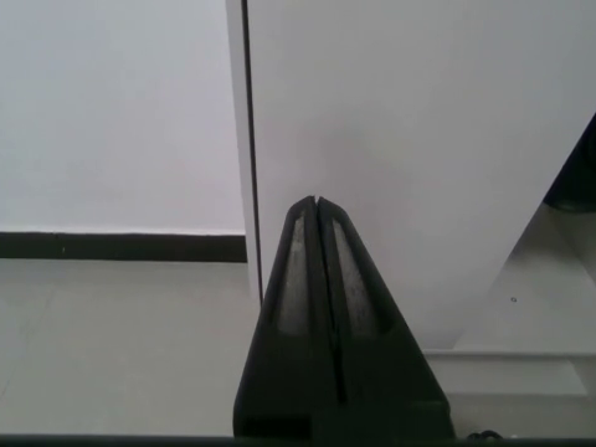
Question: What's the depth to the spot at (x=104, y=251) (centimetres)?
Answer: Its depth is about 83.9 cm.

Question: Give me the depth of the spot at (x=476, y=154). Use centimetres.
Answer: About 33.5 cm.

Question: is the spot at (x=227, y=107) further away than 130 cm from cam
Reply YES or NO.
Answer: NO

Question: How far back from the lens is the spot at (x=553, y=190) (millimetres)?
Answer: About 460 mm from the camera.

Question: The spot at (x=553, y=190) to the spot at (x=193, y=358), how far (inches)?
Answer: I get 23.8 in.

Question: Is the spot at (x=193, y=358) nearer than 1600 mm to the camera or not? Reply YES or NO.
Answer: YES

